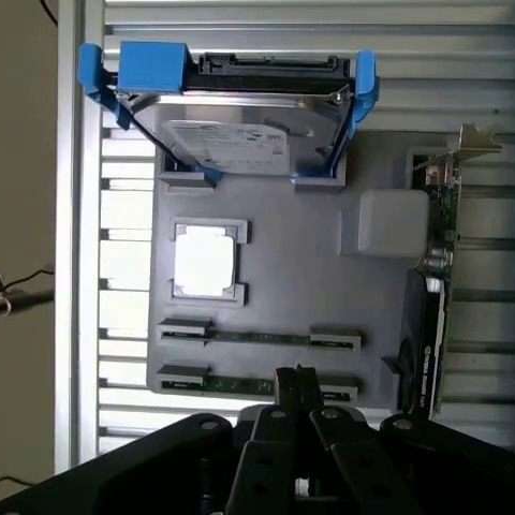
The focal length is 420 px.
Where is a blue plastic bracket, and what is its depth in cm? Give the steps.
Location: (152, 67)
Endpoints: (119, 65), (186, 69)
Size in pixels = √((186 - 119)² + (69 - 65)²) = 67 px
Real size ≈ 2.7 cm
Depth = focal length × real size / size in pixels = 420 × 2.7 / 67 = 16.9 cm
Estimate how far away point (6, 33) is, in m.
1.181
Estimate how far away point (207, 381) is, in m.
0.314
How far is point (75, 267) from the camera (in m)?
0.337
